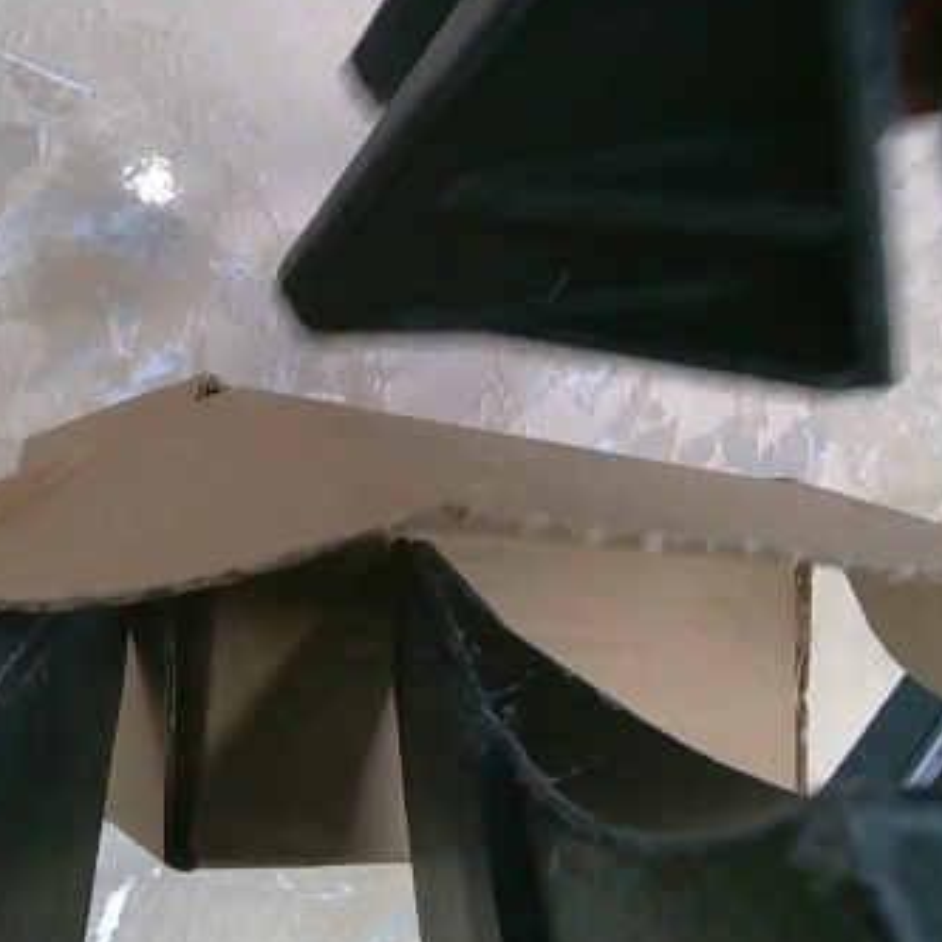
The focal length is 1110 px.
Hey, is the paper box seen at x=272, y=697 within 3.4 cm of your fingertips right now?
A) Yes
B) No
A) Yes
